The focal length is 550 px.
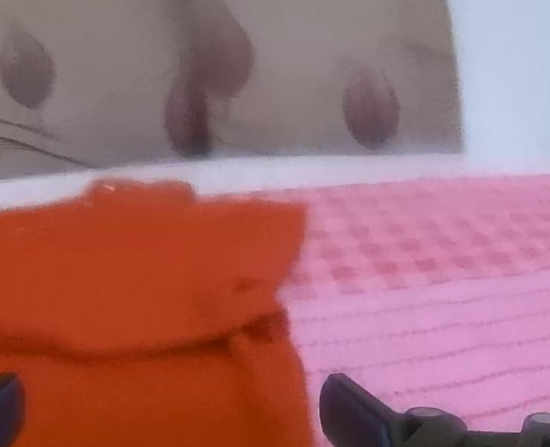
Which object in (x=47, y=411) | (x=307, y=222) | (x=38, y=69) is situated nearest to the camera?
(x=47, y=411)

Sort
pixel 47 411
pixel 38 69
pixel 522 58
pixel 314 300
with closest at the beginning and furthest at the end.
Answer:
pixel 47 411
pixel 314 300
pixel 38 69
pixel 522 58

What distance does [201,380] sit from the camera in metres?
0.209

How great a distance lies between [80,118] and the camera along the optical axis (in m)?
0.473

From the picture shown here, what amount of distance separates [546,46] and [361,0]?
220 millimetres

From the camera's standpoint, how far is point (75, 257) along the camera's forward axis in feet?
0.964

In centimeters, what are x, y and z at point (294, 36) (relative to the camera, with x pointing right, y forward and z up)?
(2.0, 45.1, 15.8)

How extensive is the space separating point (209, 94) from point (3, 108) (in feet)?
0.627

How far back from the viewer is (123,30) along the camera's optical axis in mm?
452

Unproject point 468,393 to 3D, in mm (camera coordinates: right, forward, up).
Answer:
(81, 210, -67)

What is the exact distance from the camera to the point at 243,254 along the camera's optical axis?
0.294m

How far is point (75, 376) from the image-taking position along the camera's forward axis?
0.683 ft

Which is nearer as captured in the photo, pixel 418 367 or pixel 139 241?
pixel 418 367

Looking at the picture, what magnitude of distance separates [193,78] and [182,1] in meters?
0.071

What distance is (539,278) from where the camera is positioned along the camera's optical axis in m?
0.302

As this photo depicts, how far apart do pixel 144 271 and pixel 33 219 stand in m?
0.124

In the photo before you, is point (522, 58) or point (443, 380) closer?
point (443, 380)

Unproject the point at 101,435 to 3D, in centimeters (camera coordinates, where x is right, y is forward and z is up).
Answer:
(-6.0, 17.8, -7.5)

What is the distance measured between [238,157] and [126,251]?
0.695 feet

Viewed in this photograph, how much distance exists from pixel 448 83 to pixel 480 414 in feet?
1.271

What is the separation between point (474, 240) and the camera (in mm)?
351

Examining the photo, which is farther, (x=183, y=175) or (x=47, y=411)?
(x=183, y=175)

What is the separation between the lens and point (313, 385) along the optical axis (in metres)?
0.214
